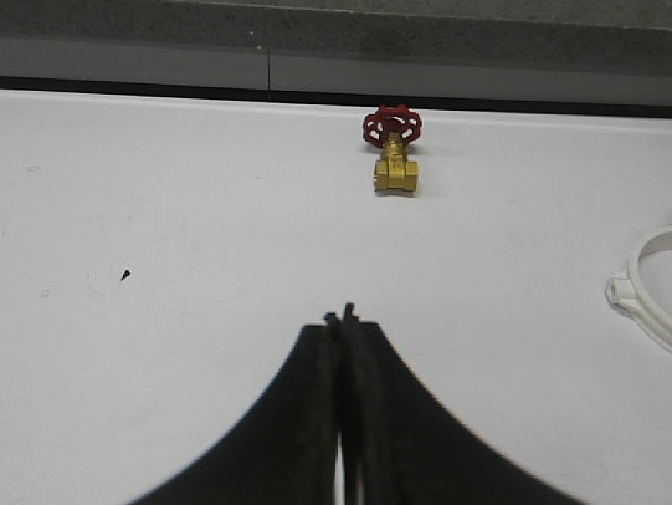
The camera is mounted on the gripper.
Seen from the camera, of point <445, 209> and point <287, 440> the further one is point <445, 209>.
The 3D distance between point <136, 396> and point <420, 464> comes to 33cm.
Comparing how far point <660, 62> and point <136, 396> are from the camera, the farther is point <660, 62>.
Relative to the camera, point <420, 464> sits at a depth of 7cm.
